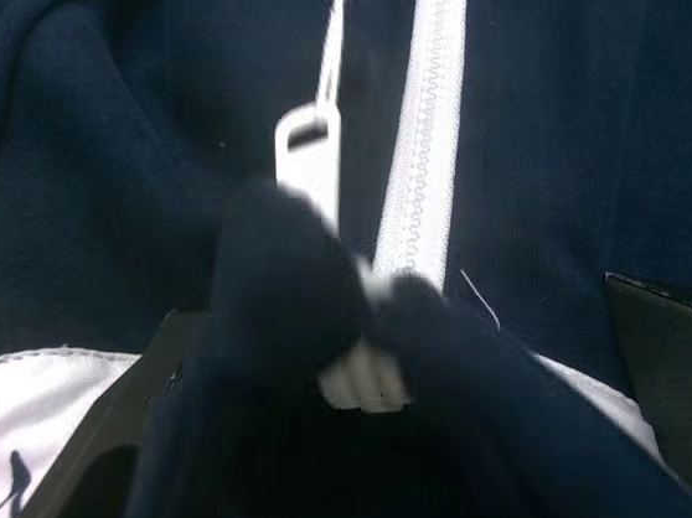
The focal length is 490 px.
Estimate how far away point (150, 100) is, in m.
0.104
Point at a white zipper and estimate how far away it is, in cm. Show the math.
Pixel: (418, 207)
Opposite edges: (401, 117), (458, 125)
Span in pixels = √((458 − 401)² + (125 − 117)²) = 58 px
Actual span ≈ 1.2 cm
Distance = focal length × actual span ÷ span in pixels = 490 × 1.2 ÷ 58 = 10.1 cm
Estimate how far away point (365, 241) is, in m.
0.095
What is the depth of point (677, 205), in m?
0.106
